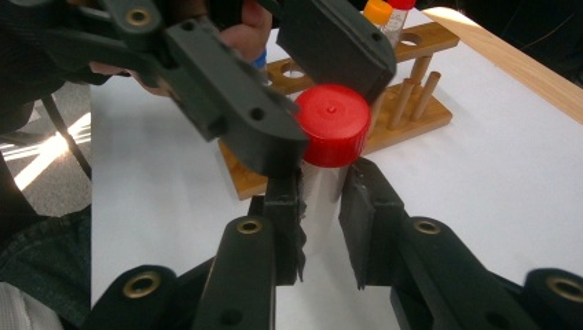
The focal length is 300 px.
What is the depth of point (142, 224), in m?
0.253
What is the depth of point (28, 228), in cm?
29.7
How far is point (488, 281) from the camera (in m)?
0.052
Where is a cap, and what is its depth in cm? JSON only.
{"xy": [330, 124], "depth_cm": 6.6}
